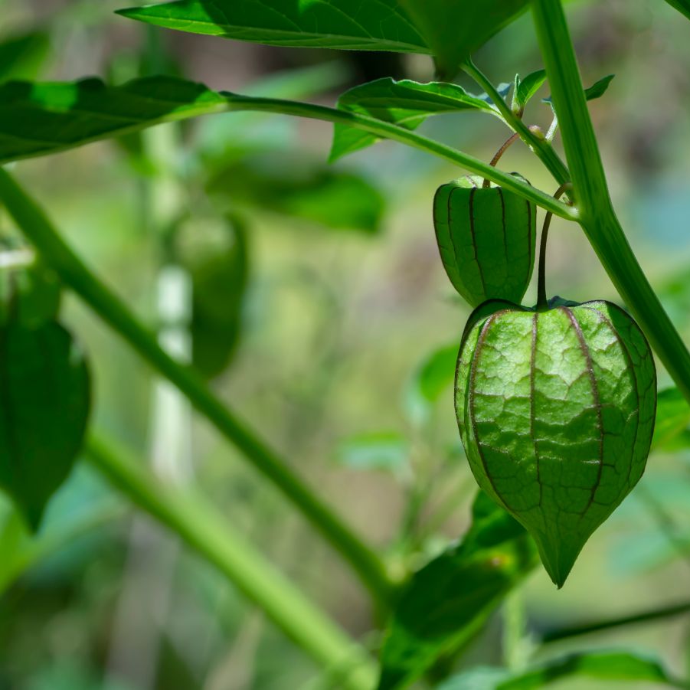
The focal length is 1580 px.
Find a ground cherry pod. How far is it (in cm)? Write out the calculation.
Location: (557, 416)
Edges: (548, 303), (562, 582)
Span in pixels = √((562 - 548)² + (582 - 303)²) = 279 px
Real span ≈ 3.1 cm
Depth = focal length × real span / span in pixels = 1580 × 3.1 / 279 = 17.6 cm
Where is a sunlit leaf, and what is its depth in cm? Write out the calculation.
Location: (399, 109)
Edges: (336, 125), (482, 99)
Span in pixels = √((482 - 336)² + (125 - 99)²) = 148 px
Real span ≈ 1.8 cm
Depth = focal length × real span / span in pixels = 1580 × 1.8 / 148 = 19.2 cm
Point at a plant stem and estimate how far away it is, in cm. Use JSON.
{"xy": [678, 609], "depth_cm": 25.8}
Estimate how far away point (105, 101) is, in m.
0.181
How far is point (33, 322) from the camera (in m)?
0.253
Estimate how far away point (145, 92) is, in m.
0.182
